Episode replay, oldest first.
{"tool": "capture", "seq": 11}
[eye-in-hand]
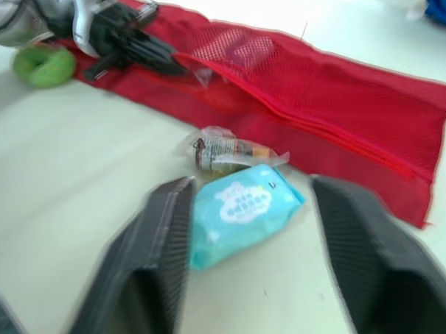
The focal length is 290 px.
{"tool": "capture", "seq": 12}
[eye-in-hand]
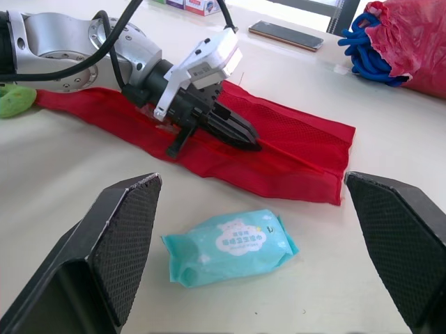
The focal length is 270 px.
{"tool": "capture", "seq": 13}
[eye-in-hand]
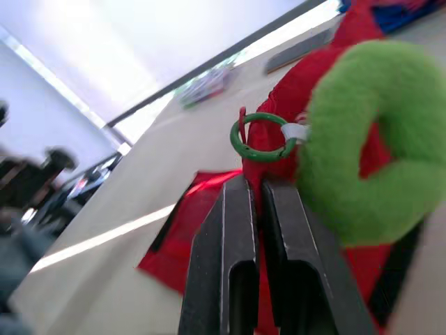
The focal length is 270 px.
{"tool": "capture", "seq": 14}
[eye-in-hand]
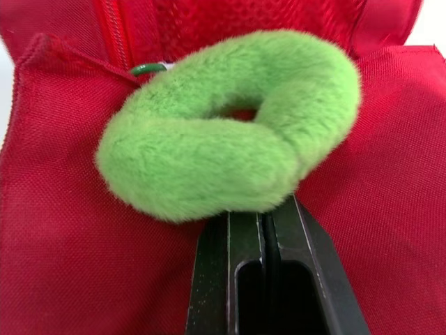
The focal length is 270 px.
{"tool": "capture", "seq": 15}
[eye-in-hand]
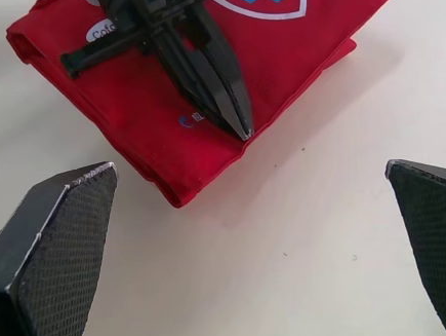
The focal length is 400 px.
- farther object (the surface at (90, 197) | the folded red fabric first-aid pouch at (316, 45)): The folded red fabric first-aid pouch at (316, 45)
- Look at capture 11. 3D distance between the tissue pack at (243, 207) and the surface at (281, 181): 4.2 centimetres
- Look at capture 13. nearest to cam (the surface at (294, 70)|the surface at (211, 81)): The surface at (294, 70)
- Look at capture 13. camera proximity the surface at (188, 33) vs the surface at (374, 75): The surface at (374, 75)
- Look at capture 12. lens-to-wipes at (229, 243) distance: 20.8 centimetres
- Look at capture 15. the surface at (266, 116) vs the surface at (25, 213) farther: The surface at (266, 116)
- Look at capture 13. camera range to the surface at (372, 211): 8.2 centimetres
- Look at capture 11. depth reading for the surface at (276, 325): 16.8 centimetres
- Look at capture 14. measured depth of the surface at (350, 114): 6.5 centimetres
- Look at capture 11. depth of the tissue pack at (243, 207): 20.4 centimetres
